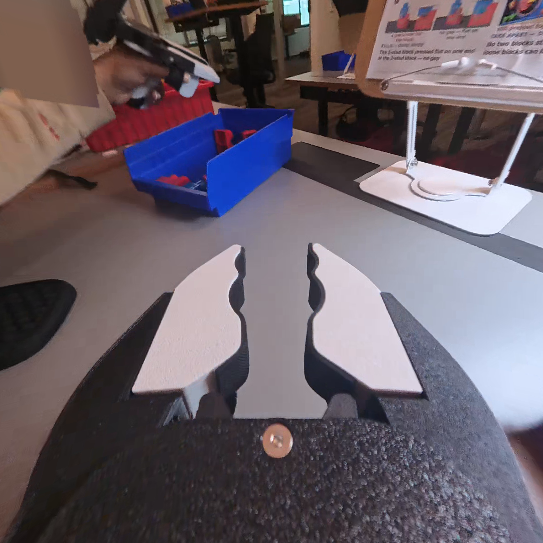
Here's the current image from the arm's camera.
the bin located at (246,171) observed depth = 46 cm.
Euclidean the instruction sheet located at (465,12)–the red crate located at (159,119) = 76 cm.
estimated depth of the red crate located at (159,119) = 76 cm.
